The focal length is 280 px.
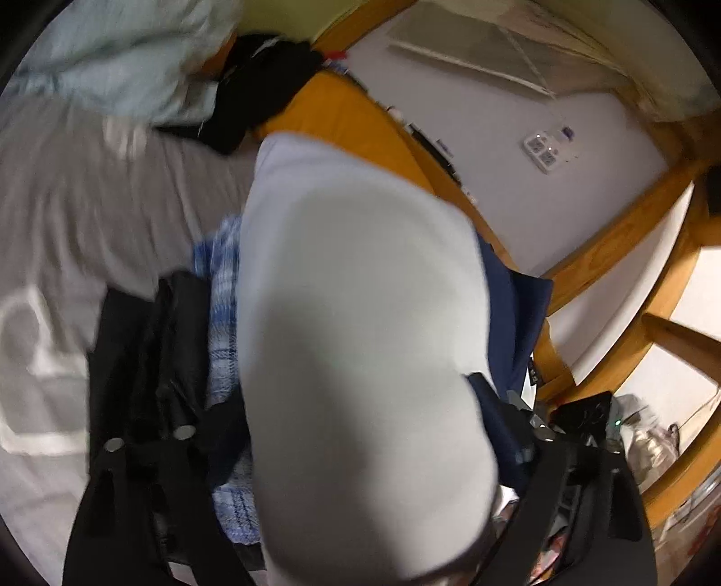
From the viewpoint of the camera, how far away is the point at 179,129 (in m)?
0.307

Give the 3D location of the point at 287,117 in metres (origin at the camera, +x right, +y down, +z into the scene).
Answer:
(-0.154, -0.396, 0.490)

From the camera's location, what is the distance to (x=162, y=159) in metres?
0.267

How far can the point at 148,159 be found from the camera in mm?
245

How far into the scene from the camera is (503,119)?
0.523 meters

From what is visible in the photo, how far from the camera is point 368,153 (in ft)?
1.451

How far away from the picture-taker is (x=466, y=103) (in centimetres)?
55.6

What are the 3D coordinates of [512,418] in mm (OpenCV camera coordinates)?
(52, 40, 78)

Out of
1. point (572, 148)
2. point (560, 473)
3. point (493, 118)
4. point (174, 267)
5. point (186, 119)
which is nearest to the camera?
point (560, 473)

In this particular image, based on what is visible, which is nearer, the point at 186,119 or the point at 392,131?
the point at 186,119

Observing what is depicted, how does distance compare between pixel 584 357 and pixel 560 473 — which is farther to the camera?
pixel 584 357

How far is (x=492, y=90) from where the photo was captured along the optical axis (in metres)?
0.515

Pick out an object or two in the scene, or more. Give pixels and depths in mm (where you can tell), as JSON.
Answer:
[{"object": "orange pillow", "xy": [343, 113], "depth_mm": 461}, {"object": "black garment", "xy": [262, 86], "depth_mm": 436}, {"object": "blue-checked cloth", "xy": [221, 289]}, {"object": "big white garment", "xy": [361, 316]}, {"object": "navy panel", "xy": [514, 316]}, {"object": "bed", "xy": [90, 189]}]

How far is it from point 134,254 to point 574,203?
802mm

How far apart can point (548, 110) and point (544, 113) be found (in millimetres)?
21

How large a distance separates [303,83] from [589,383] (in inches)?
35.16

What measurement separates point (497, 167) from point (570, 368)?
53.2 centimetres

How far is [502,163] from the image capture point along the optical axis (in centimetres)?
54.9
